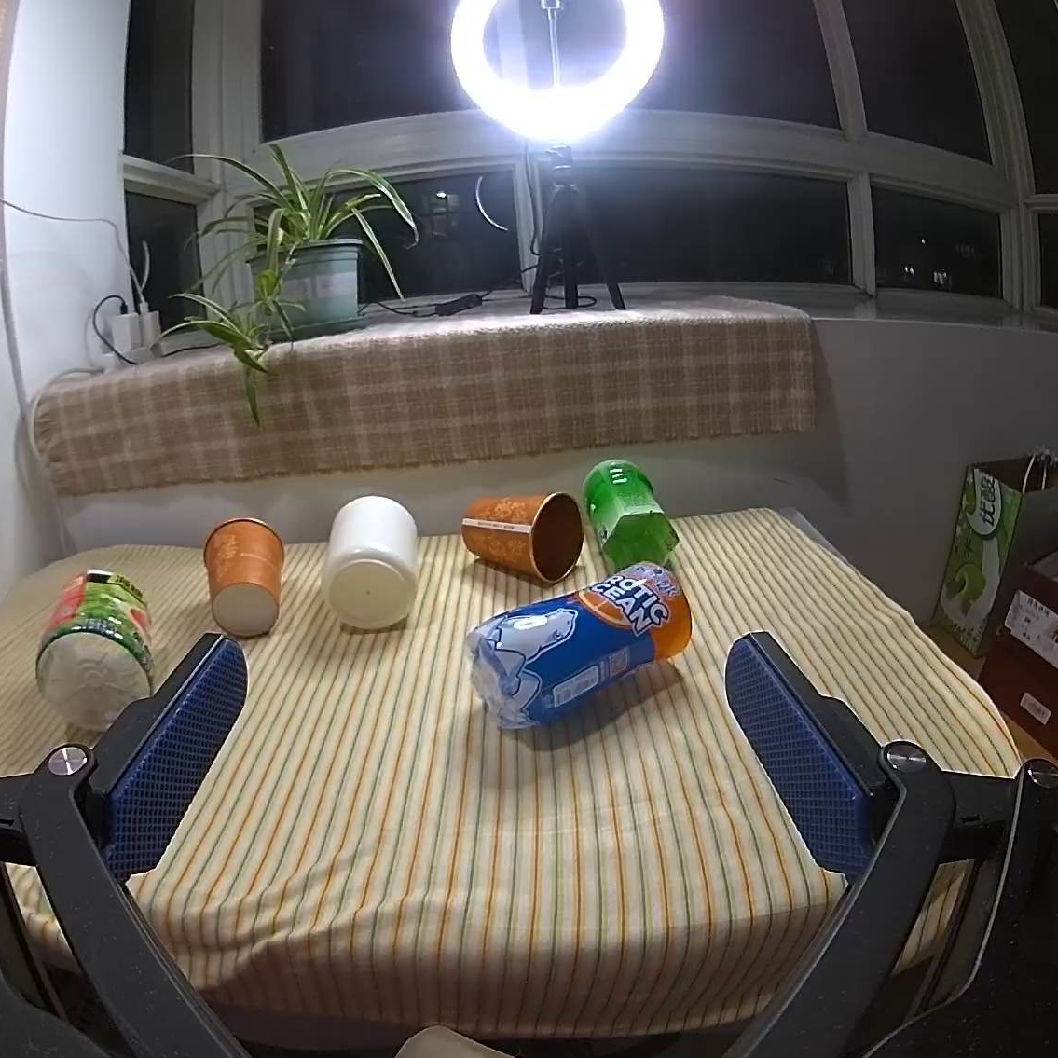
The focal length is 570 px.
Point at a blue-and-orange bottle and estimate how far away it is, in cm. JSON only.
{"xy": [582, 658], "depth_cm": 28.5}
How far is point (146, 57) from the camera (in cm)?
86.3
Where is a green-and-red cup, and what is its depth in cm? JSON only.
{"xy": [94, 639], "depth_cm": 27.4}
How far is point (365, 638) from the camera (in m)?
0.392
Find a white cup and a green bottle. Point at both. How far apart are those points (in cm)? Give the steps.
White cup: pixel (372, 562), depth ≈ 38.1 cm
Green bottle: pixel (628, 514), depth ≈ 42.9 cm
Difference across the image ≈ 18.9 cm
Depth difference = 42.9 - 38.1 = 4.8 cm
Straight-line distance = √(difference across the image² + depth difference²) = √(18.9² + 4.8²) = 19.5 cm
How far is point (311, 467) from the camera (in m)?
0.574
